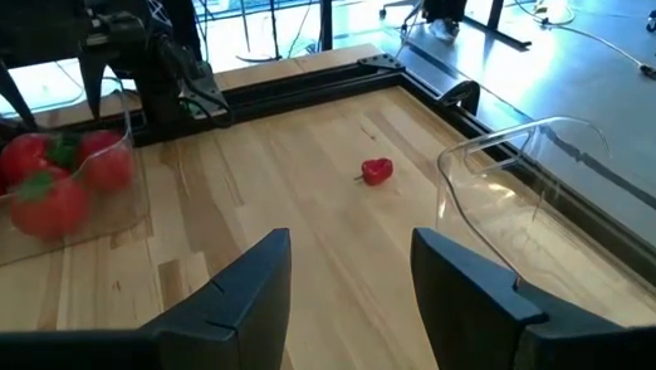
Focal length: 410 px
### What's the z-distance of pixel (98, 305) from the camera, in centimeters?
About 36.0 centimeters

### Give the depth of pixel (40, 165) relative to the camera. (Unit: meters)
About 0.423 meters

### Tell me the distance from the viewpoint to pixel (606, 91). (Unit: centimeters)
About 243.1 centimeters

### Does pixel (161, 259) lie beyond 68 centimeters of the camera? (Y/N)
N

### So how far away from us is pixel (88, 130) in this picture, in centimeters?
About 55.6 centimeters

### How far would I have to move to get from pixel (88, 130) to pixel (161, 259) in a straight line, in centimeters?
About 27.6 centimeters

